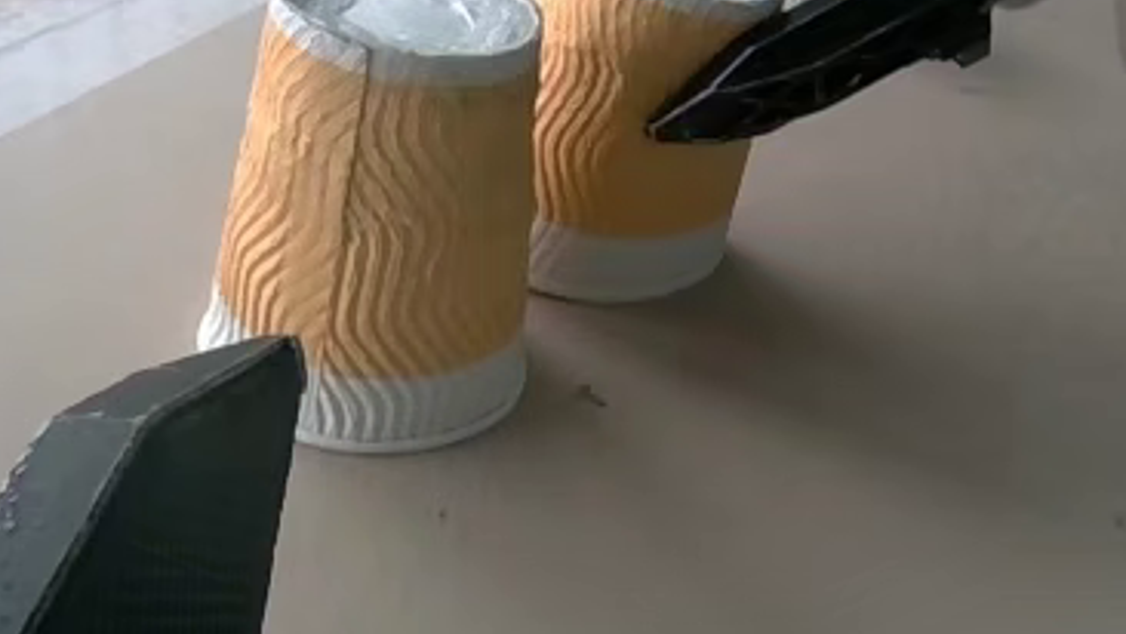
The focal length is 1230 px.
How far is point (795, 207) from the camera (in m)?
0.36
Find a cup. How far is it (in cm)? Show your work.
Position in the image: (379, 210)
Edges: (236, 175), (528, 236)
Size in pixels = √((528 - 236)² + (236 - 175)²) = 298 px
Real size ≈ 5.6 cm
Distance = focal length × real size / size in pixels = 1230 × 5.6 / 298 = 23.1 cm
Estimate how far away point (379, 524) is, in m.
0.22
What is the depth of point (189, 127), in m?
0.33
